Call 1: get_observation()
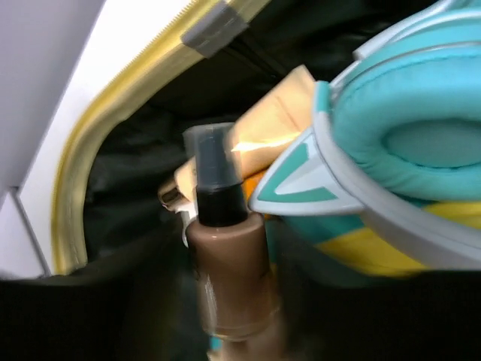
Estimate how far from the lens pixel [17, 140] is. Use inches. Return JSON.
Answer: {"result_in": 19.3}
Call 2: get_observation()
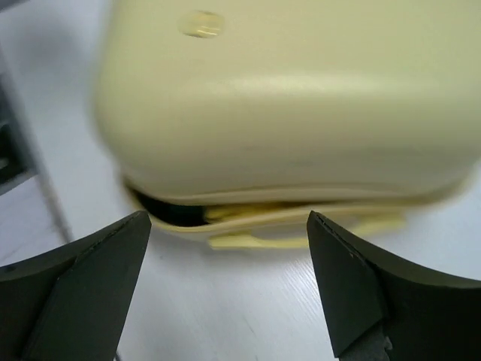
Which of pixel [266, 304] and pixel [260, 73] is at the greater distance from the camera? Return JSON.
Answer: {"result": "pixel [266, 304]"}
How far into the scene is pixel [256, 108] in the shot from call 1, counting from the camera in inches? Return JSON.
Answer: {"result_in": 8.3}
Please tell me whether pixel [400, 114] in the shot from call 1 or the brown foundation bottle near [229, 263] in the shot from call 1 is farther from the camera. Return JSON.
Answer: {"result": "brown foundation bottle near [229, 263] in the shot from call 1"}
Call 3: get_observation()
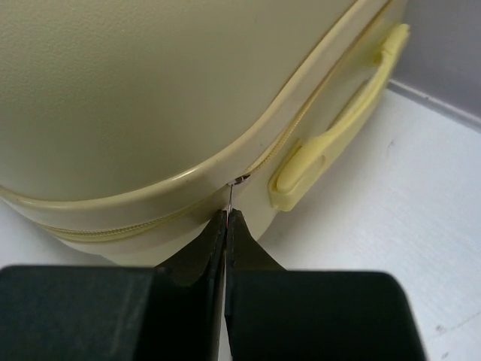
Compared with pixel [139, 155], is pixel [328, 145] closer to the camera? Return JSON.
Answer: {"result": false}
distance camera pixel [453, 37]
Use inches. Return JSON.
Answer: {"result_in": 11.0}
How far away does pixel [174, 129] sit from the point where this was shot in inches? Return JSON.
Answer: {"result_in": 4.2}
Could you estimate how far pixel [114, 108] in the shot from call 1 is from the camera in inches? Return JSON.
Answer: {"result_in": 7.6}
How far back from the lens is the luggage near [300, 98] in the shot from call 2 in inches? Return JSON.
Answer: {"result_in": 8.3}
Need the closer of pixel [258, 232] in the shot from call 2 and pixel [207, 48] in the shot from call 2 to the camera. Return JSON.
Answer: {"result": "pixel [207, 48] in the shot from call 2"}
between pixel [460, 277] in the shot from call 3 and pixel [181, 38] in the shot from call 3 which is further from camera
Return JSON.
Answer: {"result": "pixel [460, 277] in the shot from call 3"}
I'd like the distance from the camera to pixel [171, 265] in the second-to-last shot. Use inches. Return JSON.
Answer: {"result_in": 15.3}
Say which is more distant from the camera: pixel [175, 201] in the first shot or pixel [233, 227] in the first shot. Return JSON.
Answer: {"result": "pixel [175, 201] in the first shot"}
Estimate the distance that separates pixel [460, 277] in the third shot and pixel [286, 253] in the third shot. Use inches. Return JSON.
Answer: {"result_in": 4.8}
